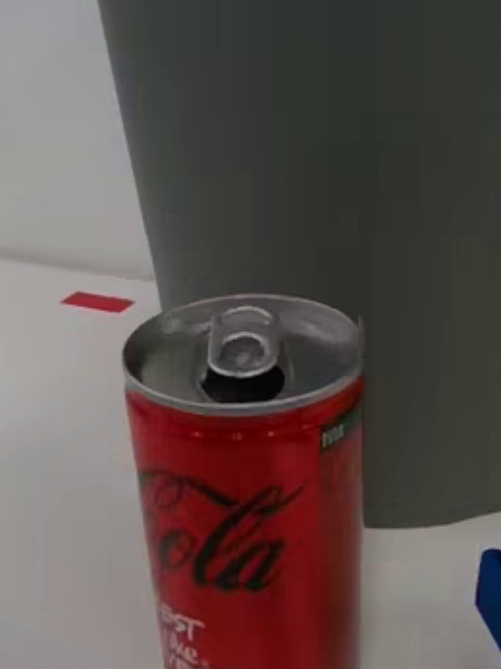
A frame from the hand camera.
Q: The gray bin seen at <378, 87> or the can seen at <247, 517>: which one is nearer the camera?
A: Checking the gray bin seen at <378, 87> against the can seen at <247, 517>, the one with less depth is the can.
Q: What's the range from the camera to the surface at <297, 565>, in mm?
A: The range from the camera to the surface at <297, 565> is 159 mm.
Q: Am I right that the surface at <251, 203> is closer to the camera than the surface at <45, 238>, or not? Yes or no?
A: yes
